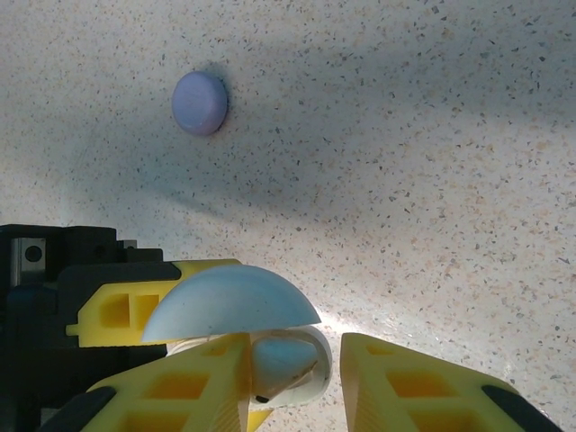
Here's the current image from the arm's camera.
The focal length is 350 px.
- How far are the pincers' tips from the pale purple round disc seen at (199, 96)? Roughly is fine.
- It's 23 cm.
